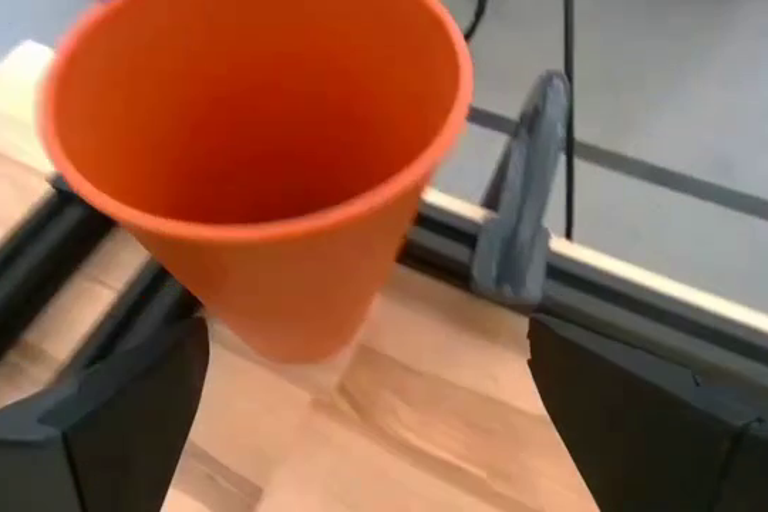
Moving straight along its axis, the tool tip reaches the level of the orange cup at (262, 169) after fifty-five millimetres.
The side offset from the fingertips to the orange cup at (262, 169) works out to thirty-three millimetres left.
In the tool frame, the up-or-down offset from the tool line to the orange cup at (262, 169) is thirty-two millimetres up.
